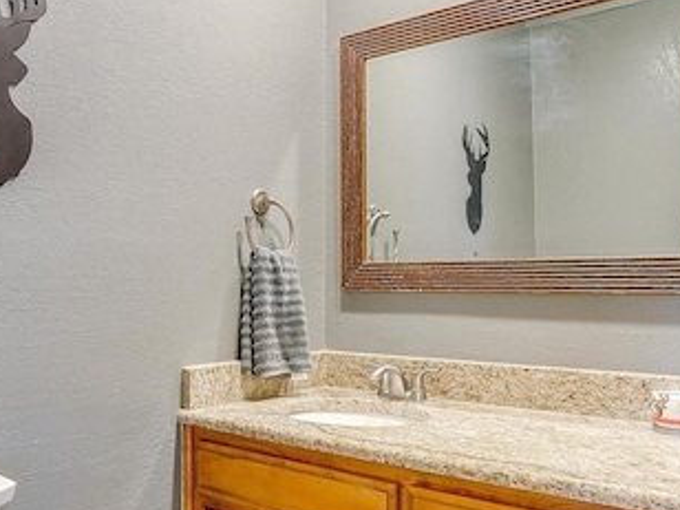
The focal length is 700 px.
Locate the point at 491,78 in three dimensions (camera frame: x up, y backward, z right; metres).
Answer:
(0.46, -1.91, 0.40)

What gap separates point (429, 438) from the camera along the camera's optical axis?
55.9 inches

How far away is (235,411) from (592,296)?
0.93 meters

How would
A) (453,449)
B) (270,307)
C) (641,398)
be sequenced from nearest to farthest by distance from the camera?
(453,449) < (641,398) < (270,307)

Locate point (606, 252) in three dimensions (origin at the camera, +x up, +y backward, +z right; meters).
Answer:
(0.00, -1.69, 0.63)

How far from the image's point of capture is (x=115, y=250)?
5.36 ft

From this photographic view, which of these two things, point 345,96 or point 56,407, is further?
point 345,96

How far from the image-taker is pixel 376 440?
4.58 ft

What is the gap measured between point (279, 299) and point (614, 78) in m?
1.01

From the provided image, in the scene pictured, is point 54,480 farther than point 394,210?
No

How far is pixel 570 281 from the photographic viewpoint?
173cm

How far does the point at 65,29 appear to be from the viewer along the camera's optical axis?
1.56 m

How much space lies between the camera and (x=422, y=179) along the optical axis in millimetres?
2038

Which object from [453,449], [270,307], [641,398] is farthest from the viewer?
[270,307]

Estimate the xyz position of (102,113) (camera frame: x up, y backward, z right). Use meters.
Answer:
(0.32, -1.63, -0.55)

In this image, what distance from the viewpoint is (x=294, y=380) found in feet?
6.81

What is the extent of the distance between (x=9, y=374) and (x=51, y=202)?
0.38 metres

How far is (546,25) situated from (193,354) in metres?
1.23

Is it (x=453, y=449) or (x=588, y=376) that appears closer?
(x=453, y=449)

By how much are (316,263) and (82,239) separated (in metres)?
0.80

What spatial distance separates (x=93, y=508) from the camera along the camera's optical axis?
61.6 inches

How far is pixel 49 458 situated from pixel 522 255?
1.24m

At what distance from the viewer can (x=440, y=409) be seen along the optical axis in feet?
5.91
